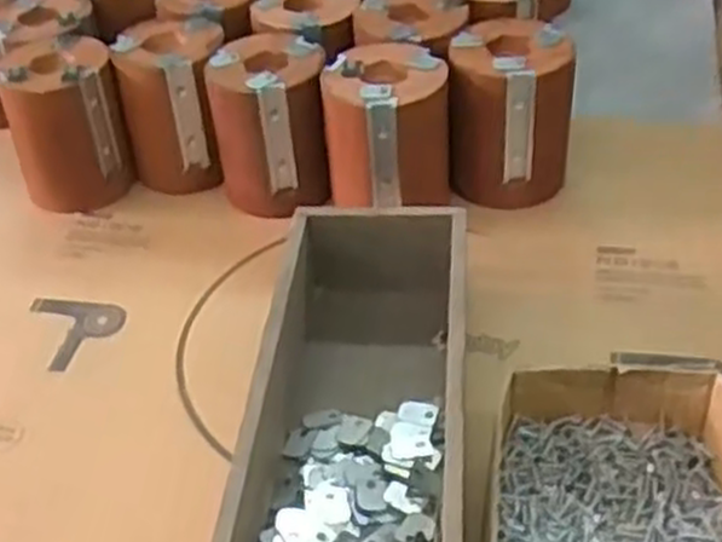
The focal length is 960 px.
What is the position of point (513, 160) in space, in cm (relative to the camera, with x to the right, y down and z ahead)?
(9.8, -7.1, 62.6)

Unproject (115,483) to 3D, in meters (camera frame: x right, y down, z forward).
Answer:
(-0.126, 0.109, 0.490)

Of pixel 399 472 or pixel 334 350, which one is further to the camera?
pixel 334 350

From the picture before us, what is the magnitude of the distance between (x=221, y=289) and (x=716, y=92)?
417 millimetres

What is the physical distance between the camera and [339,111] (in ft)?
1.920

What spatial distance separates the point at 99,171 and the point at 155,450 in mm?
248

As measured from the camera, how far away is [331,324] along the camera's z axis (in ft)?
1.859

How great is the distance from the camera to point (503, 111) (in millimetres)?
604

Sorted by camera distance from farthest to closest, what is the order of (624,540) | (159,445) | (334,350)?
(334,350)
(159,445)
(624,540)

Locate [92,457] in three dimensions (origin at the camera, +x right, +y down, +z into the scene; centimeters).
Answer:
(-14.3, 9.9, 50.5)

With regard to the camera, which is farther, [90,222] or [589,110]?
[589,110]

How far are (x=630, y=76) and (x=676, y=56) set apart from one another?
0.164 feet

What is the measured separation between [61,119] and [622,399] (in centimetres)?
39.8

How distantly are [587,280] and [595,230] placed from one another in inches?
2.14

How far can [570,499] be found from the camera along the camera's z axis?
1.487 ft

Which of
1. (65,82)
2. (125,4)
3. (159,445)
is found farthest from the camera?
(125,4)

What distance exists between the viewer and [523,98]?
59.6 cm

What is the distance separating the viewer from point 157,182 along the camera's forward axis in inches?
26.72

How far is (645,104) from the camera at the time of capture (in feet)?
2.442

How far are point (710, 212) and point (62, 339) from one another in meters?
0.418

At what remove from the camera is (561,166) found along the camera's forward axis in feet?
2.164

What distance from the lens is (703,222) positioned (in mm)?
627

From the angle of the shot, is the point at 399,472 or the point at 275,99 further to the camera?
the point at 275,99
